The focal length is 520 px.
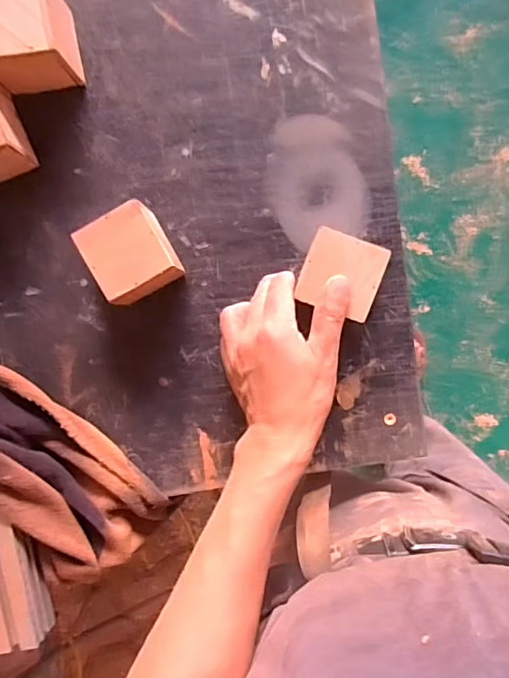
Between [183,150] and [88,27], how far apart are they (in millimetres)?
126

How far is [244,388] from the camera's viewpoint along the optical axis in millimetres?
412

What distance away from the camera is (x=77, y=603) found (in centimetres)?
130.4

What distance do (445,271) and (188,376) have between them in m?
0.976

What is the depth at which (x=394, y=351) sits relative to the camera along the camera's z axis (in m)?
0.475

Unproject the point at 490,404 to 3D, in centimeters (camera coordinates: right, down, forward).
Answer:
(59.7, 16.6, 126.3)

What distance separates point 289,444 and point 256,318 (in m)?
0.109

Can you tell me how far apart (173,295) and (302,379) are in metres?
0.158

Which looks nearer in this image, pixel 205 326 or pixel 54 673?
pixel 205 326

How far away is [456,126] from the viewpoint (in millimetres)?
1254

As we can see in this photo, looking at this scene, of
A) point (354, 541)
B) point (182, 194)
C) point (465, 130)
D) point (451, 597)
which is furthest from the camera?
point (465, 130)

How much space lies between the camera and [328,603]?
307mm

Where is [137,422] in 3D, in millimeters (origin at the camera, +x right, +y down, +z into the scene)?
(-109, 79, 482)

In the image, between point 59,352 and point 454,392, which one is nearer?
point 59,352

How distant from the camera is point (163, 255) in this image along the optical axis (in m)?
0.419

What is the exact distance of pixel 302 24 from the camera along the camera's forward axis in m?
0.465

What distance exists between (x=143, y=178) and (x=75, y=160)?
0.061 meters

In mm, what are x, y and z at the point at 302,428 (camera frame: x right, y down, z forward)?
(36, 67, 380)

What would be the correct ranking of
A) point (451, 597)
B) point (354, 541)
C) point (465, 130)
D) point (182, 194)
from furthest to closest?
1. point (465, 130)
2. point (182, 194)
3. point (354, 541)
4. point (451, 597)

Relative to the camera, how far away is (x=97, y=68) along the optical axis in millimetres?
471

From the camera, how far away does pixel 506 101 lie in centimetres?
126.0

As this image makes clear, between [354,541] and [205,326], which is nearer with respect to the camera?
[354,541]

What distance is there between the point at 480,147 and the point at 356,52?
3.076 feet
